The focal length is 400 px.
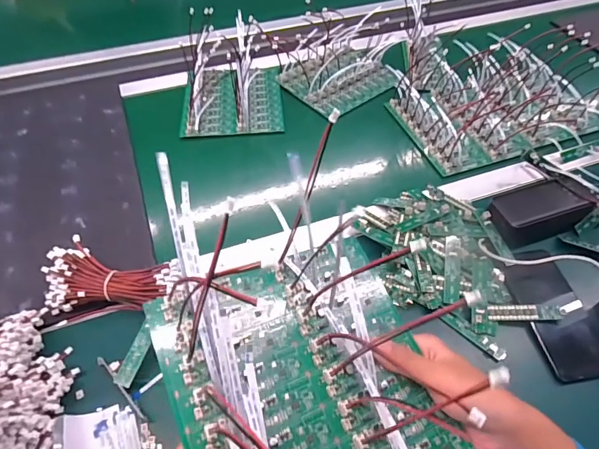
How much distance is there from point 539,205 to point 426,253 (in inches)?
6.29

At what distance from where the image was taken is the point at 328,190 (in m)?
0.591

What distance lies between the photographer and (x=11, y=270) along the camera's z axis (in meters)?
0.493

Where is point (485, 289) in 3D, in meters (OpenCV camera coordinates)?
(0.215, 0.076, 0.460)

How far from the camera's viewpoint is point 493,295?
0.458 m

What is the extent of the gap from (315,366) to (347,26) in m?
0.680

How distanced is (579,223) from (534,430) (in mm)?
347

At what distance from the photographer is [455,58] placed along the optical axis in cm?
72.8

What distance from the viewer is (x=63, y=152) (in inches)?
24.68

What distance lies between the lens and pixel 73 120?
2.218 feet

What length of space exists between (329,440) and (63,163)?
1.870 feet

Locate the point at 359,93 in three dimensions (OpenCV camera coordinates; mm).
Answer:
(107, -235, 715)

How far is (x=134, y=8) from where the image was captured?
1165mm

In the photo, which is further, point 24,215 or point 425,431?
point 24,215

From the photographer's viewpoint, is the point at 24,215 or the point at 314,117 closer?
the point at 24,215

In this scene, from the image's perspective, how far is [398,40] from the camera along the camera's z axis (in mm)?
696

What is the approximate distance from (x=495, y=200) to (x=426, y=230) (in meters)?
0.096

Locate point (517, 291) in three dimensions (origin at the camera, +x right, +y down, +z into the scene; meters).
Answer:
(0.255, 0.078, 0.463)

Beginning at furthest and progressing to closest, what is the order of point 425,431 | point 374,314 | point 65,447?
1. point 65,447
2. point 374,314
3. point 425,431

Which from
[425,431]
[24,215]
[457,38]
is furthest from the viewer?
[457,38]

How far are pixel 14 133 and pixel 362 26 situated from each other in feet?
2.081

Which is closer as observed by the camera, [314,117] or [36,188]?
[36,188]

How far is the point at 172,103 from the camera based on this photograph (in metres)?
0.702
